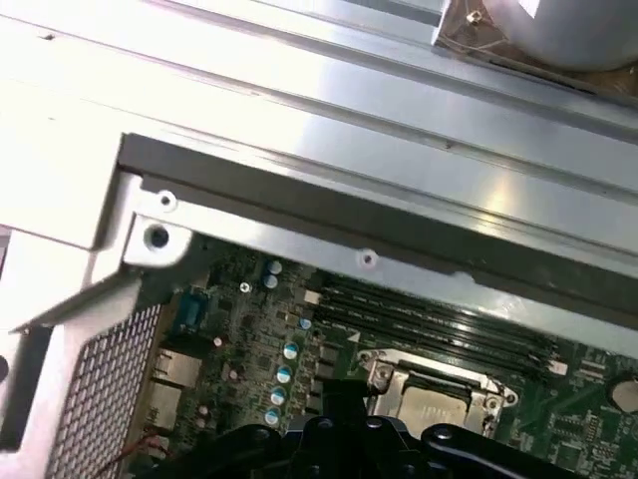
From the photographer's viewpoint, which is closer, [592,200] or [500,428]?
[500,428]

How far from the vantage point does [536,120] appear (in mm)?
270

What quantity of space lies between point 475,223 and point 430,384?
0.113 m

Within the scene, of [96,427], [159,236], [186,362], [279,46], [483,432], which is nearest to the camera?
[159,236]

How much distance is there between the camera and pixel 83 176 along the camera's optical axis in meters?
0.093

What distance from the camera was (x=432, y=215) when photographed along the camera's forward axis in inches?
10.65

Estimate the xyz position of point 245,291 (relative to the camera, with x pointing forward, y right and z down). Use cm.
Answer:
(24.7, -4.5, 2.9)

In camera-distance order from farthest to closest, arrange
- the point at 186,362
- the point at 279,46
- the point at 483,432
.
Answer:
the point at 279,46 → the point at 483,432 → the point at 186,362

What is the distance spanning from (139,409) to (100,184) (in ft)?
0.548

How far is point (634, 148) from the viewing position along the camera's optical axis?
0.877ft

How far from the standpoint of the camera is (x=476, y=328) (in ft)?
0.799

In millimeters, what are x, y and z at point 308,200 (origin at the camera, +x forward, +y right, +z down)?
(93, -2, -11)

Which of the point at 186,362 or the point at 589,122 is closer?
the point at 186,362

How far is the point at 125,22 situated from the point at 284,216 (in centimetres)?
24.5

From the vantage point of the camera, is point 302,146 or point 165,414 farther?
point 302,146

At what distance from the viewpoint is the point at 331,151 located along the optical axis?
10.69 inches

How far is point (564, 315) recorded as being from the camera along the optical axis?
9.5cm

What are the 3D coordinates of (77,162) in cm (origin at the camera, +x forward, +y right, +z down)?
(9.3, -5.7, -2.0)

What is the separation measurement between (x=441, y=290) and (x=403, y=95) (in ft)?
0.694

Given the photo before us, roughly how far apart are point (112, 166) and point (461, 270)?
3.42 inches

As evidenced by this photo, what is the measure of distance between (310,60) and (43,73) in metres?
0.177

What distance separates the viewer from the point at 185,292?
237mm

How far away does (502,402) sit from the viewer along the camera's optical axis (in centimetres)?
24.2
